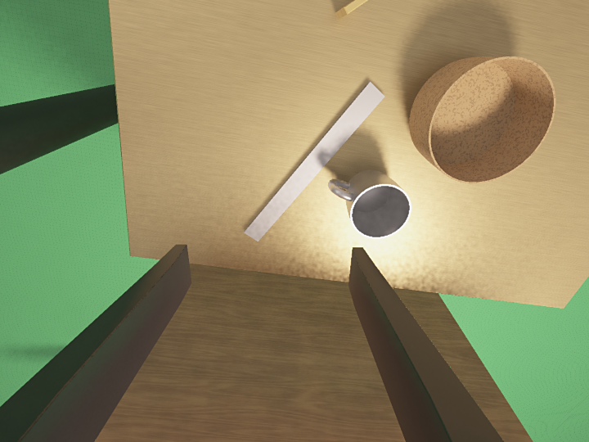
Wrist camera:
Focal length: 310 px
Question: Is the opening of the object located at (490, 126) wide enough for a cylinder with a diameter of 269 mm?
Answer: No

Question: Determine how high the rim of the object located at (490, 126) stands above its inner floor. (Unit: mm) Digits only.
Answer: 58

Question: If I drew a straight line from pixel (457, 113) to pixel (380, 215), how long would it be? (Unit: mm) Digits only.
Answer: 151

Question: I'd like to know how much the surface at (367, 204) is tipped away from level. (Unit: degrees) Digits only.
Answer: 0

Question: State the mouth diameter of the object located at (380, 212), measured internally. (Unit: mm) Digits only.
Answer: 68

